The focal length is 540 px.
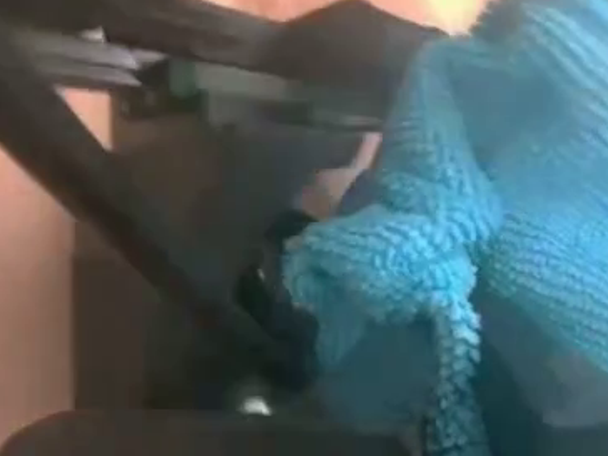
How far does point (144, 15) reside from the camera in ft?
0.344

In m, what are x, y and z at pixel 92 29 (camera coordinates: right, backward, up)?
(-0.037, -0.102, 0.035)

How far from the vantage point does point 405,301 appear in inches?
3.43

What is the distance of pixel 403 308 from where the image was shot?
0.086m

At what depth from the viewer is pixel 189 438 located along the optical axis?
1.47 inches

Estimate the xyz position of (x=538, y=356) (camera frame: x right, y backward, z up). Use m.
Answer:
(0.031, -0.068, -0.017)

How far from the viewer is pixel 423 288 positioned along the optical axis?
8.8cm

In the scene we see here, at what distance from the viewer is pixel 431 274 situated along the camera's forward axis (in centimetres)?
8.9

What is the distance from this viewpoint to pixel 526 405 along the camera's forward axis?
6.0 centimetres

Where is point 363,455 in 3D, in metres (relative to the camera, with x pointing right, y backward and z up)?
(0.004, -0.036, -0.015)

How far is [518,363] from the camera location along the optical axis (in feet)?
0.219

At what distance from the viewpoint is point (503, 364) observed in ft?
0.224
